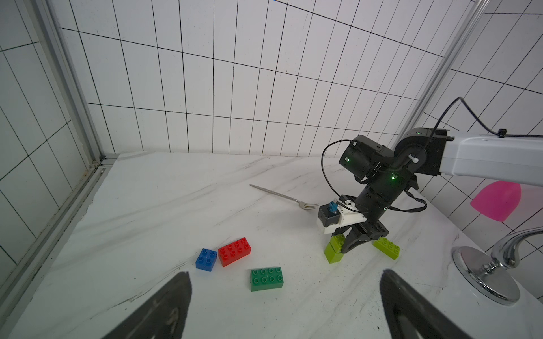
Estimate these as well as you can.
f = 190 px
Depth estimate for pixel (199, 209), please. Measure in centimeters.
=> 46.9 centimeters
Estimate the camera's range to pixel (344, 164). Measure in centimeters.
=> 38.8 centimeters
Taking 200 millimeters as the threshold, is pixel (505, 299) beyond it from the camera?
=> yes
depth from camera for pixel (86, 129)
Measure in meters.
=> 0.531 meters
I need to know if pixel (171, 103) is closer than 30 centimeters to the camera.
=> no
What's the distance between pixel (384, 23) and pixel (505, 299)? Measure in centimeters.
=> 80.2 centimeters
